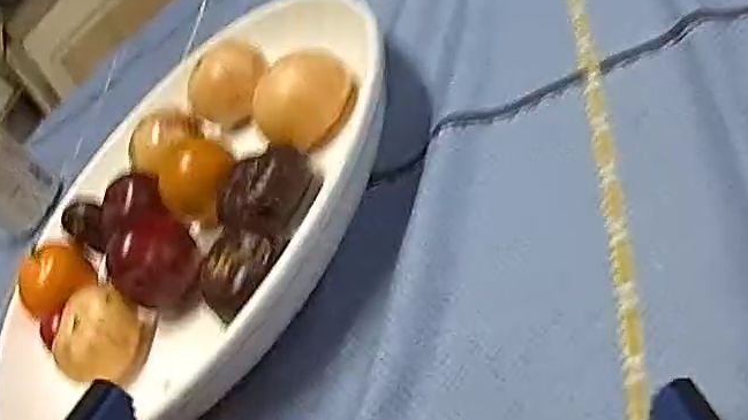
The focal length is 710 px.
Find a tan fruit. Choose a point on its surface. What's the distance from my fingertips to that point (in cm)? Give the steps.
Where the fingertips would meet: pixel (395, 395), depth ≈ 12.9 cm
Tan fruit: pixel (302, 100), depth ≈ 28.6 cm
Ahead = object depth - fingertip depth = 28.6 - 12.9 = 15.7 cm
Right of the fingertips ≈ -3.7 cm
Down from the fingertips ≈ -7.7 cm
Distance = sqrt(ahead^2 + right^2 + down^2) = sqrt(15.7^2 + (-3.7)^2 + (-7.7)^2) = 17.9 cm
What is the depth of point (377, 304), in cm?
23.1
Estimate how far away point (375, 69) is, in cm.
24.7
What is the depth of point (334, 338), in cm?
23.3
